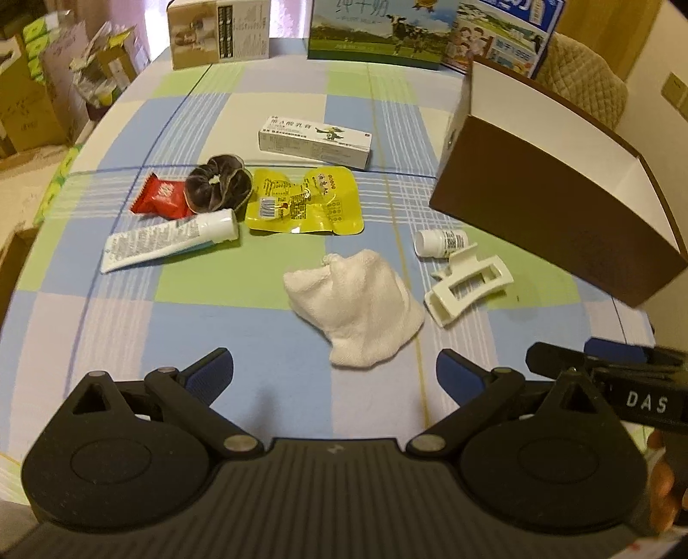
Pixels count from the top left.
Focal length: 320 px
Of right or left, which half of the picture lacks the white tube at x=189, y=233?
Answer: right
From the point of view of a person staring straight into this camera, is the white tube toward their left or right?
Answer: right
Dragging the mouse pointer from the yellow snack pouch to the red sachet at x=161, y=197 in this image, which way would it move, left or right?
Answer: left
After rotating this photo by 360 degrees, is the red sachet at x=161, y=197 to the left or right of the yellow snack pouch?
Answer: left
